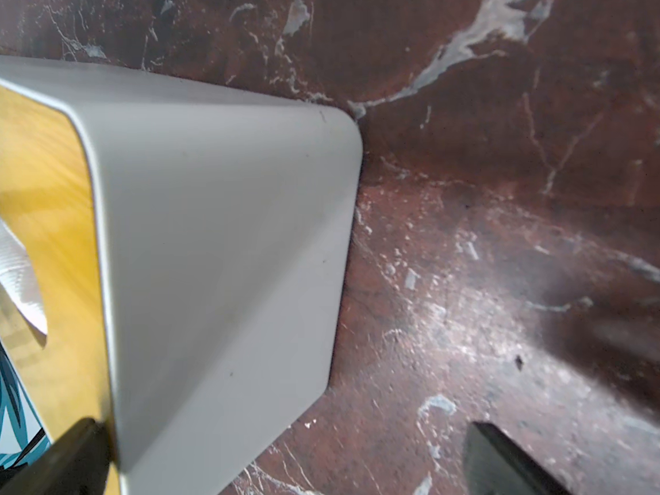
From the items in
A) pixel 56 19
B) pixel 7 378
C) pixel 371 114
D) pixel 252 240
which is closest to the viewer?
pixel 252 240

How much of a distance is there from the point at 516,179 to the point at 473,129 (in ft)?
0.059

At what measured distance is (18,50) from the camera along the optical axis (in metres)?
0.355

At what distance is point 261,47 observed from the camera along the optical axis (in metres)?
0.157

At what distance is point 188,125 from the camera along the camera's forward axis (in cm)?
8.2

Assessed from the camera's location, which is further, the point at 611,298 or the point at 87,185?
the point at 611,298

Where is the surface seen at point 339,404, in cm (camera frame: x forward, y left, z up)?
(17.9, -0.3, -6.4)

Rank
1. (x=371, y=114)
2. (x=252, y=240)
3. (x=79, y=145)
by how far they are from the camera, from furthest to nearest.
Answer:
(x=371, y=114)
(x=252, y=240)
(x=79, y=145)

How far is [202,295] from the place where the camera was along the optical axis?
95 millimetres

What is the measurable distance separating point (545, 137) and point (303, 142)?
64mm

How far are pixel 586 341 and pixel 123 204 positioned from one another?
12.0 centimetres

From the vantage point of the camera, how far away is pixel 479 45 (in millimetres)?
110

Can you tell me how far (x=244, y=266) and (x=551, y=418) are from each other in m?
0.099

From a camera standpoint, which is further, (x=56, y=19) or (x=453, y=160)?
(x=56, y=19)

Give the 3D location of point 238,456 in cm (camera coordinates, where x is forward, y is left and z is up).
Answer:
(13.5, 3.2, -6.7)

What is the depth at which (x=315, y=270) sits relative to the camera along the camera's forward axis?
0.136 m

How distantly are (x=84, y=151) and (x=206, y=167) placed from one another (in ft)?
0.083

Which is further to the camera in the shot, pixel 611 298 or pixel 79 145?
pixel 611 298

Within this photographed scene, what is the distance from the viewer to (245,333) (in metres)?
0.115

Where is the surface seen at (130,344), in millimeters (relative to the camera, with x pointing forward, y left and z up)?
(81, 44, -20)

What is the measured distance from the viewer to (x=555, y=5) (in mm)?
98

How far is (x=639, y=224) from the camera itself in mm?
100
